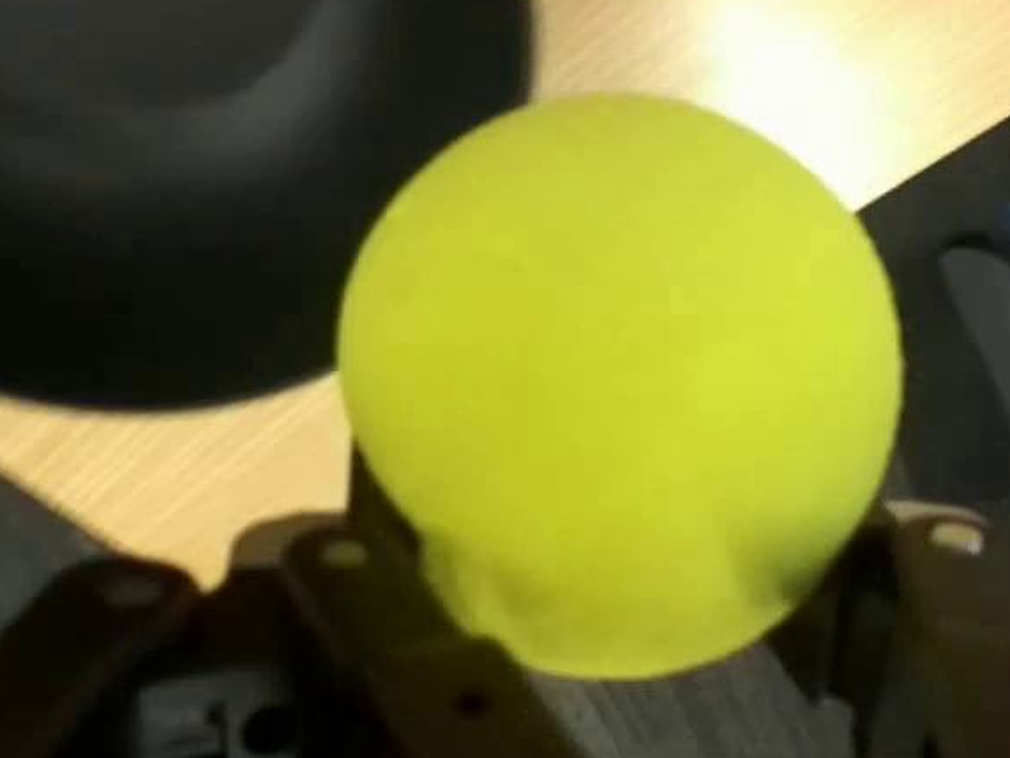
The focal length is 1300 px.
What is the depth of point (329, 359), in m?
0.27
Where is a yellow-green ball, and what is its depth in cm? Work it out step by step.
Location: (617, 352)
Endpoints: (493, 121), (769, 630)
Apparent size = √((769 - 493)² + (630 - 121)²) = 579 px
True size ≈ 5.8 cm
Distance from the camera = focal length · true size / apparent size = 1300 · 5.8 / 579 = 13.0 cm
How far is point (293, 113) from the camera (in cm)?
28.9
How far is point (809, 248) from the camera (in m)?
0.13
